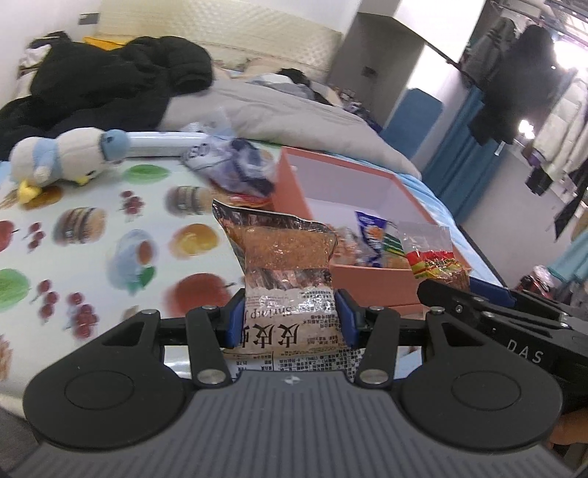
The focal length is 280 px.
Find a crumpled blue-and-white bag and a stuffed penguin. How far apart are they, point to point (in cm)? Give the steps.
Crumpled blue-and-white bag: pixel (232, 166), depth ≈ 53.4 cm
Stuffed penguin: pixel (63, 154), depth ≈ 35.1 cm
Offset in the image plane ≈ 29.2 cm
Depth offset = 53.4 - 35.1 = 18.3 cm
Distance = √(offset in the image plane² + depth offset²) = √(29.2² + 18.3²) = 34.5 cm
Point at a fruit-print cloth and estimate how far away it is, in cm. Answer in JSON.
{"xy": [110, 235], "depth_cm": 37.6}
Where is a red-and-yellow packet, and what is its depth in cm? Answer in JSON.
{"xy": [430, 254], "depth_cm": 17.9}
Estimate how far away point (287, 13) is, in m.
1.553
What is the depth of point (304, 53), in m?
1.764
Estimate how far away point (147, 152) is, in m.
0.551
